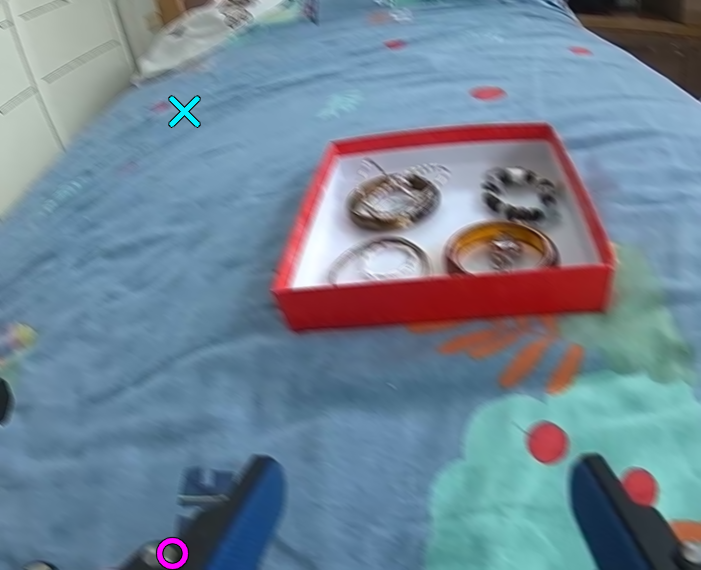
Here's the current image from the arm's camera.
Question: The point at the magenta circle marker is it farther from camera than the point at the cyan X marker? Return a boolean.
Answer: False

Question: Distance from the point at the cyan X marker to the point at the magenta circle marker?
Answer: 35.0 inches

